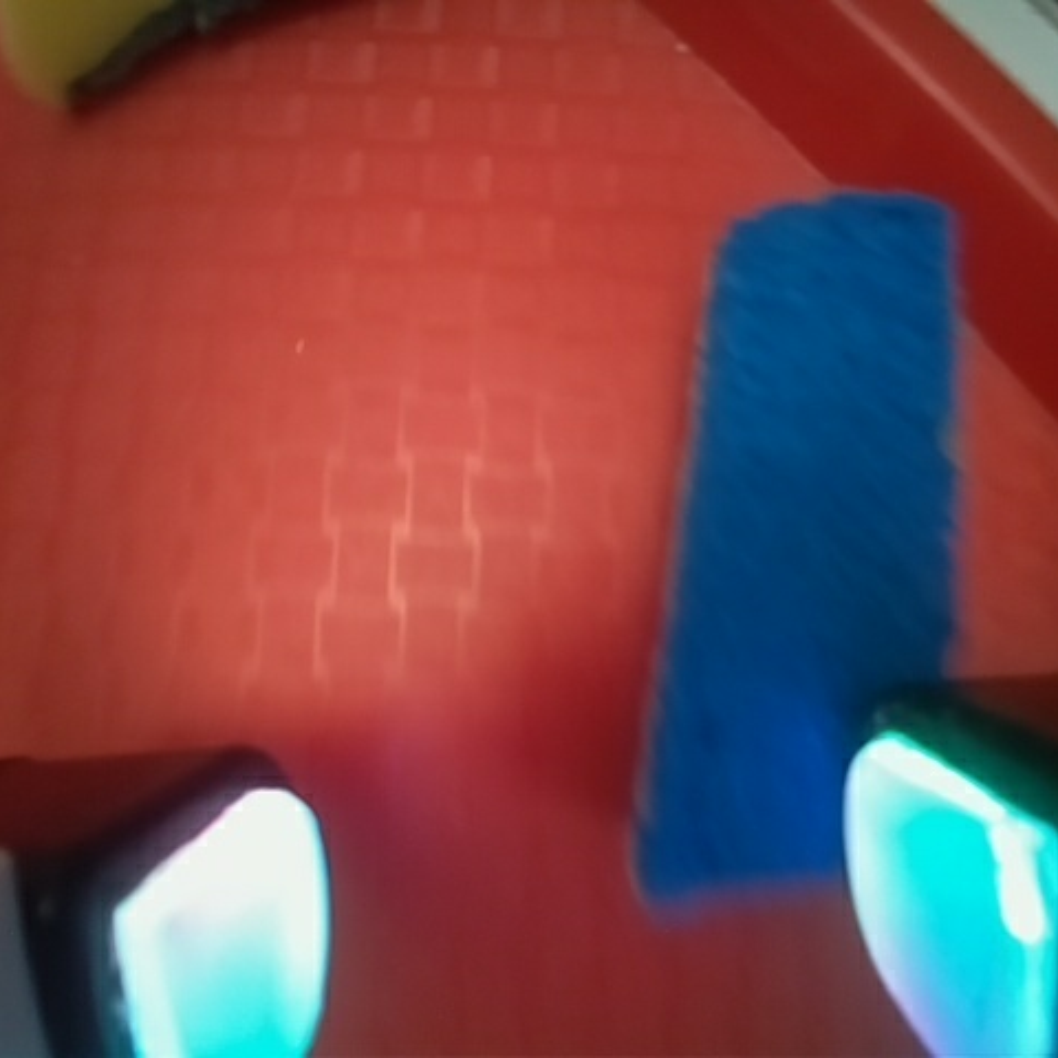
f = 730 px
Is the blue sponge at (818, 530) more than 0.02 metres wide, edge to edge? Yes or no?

yes

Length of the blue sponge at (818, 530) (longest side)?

about 0.102 metres

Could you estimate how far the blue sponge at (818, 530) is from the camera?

about 0.103 metres

